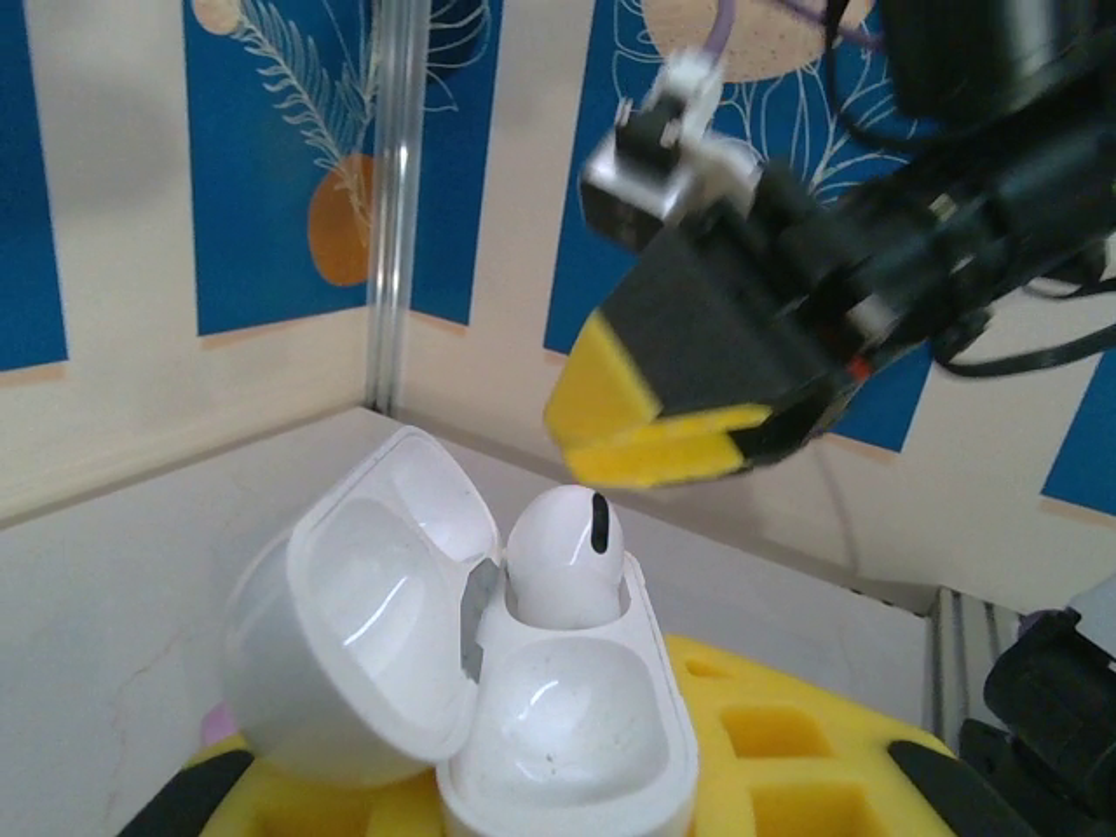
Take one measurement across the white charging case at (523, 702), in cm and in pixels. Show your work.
Real size ≈ 3.9 cm
Opposite edges: (267, 549), (692, 803)
Size in the image = √((692 - 267)² + (803 - 549)²) = 495 px
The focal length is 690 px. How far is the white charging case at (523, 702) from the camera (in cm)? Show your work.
Depth = focal length · real size / size in the image = 690 · 3.9 / 495 = 5.4 cm
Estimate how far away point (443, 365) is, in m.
0.93
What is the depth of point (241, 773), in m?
0.06
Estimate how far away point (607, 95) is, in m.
0.74
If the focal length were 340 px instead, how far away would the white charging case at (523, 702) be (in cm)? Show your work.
Depth = focal length · real size / size in the image = 340 · 3.9 / 495 = 2.7 cm
